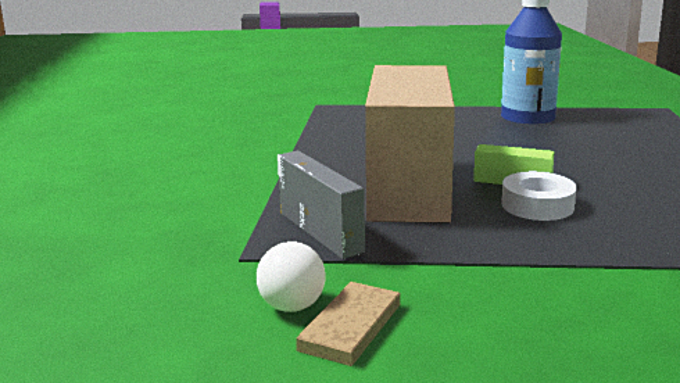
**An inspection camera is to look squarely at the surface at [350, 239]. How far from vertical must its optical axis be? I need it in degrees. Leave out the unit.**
90

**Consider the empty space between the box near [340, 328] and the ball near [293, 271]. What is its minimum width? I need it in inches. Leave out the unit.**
0.3

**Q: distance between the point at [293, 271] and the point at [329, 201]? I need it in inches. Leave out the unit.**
3.5

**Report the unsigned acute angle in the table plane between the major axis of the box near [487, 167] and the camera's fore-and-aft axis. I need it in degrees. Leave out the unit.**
68

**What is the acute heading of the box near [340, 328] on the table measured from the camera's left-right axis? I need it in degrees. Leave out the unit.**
63

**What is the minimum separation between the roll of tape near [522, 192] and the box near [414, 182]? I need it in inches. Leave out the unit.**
1.8

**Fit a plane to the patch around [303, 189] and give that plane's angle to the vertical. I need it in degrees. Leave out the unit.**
0

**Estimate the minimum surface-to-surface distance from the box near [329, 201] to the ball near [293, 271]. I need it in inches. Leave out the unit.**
1.7

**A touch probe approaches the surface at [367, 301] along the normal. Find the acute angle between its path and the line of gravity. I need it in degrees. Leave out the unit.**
0

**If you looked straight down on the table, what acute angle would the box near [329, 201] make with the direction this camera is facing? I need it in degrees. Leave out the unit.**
31

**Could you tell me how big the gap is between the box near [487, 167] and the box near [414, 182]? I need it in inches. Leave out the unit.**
1.0

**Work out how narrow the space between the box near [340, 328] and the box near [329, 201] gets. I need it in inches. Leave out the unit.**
1.7

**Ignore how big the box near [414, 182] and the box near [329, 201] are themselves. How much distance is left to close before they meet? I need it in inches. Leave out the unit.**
1.2

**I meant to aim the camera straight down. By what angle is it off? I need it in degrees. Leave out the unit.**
68

